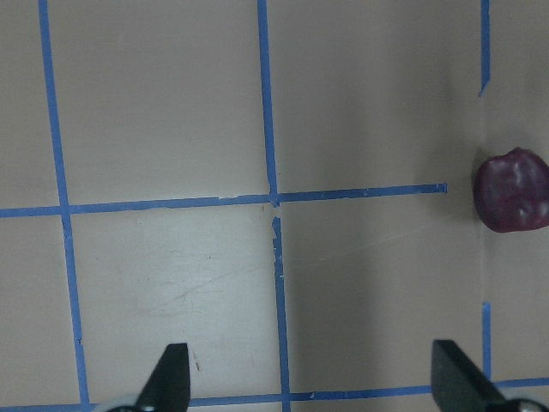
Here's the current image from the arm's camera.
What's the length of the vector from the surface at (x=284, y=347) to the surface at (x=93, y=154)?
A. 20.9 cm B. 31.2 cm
B
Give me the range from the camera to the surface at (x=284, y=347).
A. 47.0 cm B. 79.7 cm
A
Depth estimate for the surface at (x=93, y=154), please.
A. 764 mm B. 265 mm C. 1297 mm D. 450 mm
D
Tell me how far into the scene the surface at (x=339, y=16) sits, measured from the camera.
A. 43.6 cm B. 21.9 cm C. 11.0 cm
A
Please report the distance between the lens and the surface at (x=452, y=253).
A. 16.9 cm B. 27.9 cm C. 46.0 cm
C
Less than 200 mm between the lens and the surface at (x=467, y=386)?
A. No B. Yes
B
